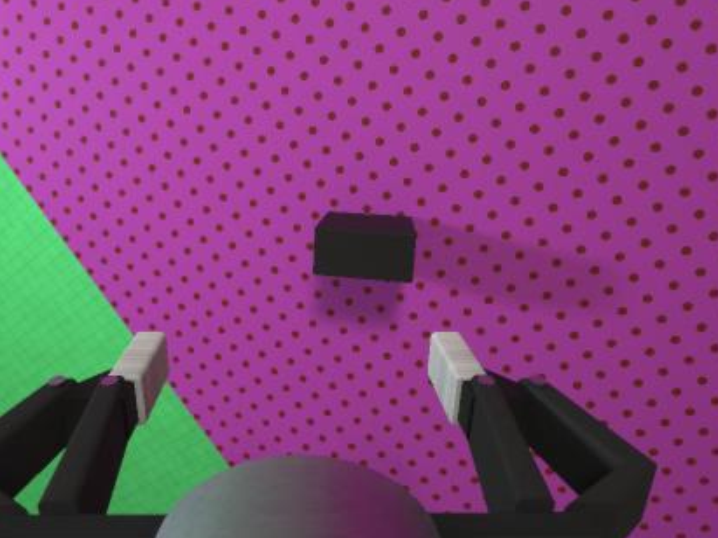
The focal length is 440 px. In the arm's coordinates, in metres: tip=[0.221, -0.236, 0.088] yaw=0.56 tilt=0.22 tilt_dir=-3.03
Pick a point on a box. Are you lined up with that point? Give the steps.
Box: pixel (365, 247)
Going straight down, the gripper lands at: (345, 243)
Offset right in the image ≈ 0.015 m
Offset up in the image ≈ -0.002 m
Image right, in the arm's axes = (cos(yaw), sin(yaw)) = (cos(0.56), sin(0.56)) = (0.847, 0.531)
Image up, in the arm's axes = (-sin(yaw), cos(yaw)) = (-0.531, 0.847)
Move = offset right · image right + offset up · image up = 0.015 · (0.847, 0.531) + (-0.002) · (-0.531, 0.847) = (0.014, 0.006) m
New position = tip + move = (0.221, -0.236) + (0.014, 0.006) = (0.235, -0.230) m
Length of the move = √(0.014² + 0.006²) = 0.015 m
Lined up (within 0.02 m)? 0.015 < 0.02, so yes
